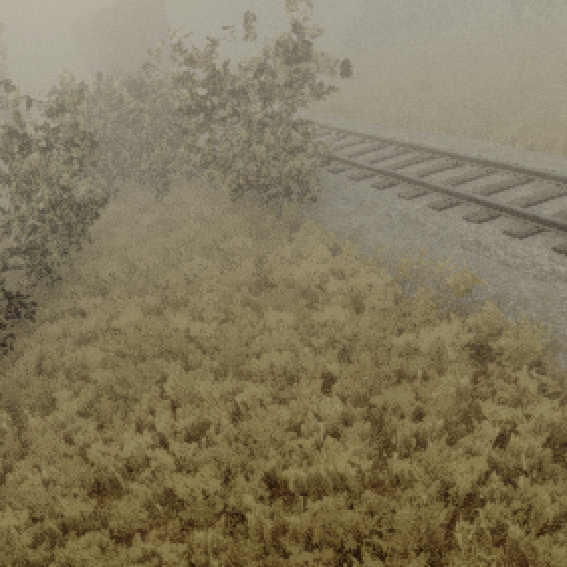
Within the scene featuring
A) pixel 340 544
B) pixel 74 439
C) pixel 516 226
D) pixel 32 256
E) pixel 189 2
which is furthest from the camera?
pixel 189 2

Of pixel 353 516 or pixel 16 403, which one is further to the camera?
pixel 16 403

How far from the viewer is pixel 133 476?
7634mm

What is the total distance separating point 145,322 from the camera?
34.7 ft

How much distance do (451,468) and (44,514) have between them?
15.0 feet

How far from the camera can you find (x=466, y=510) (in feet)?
21.8

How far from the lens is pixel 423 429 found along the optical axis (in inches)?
296

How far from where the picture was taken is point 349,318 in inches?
403

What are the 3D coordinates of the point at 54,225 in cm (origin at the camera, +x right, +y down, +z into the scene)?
(-480, -120, 1303)

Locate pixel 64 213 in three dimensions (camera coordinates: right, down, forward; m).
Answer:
(-4.37, -1.37, 12.44)

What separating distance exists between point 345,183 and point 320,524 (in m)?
10.8

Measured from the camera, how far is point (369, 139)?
18641 millimetres

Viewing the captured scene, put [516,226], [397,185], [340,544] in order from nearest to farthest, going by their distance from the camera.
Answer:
[340,544] → [516,226] → [397,185]

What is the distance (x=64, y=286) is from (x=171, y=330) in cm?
346

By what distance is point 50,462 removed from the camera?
787 centimetres

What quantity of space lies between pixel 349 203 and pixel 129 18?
2753cm

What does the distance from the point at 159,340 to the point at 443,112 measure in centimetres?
1471

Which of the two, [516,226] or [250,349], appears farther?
[516,226]

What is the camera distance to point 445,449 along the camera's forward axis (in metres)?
7.27

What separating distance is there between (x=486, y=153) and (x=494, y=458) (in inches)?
408

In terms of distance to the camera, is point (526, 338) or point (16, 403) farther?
point (16, 403)

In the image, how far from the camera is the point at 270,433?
7510mm

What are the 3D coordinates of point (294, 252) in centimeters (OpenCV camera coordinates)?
(14, -54, 1335)
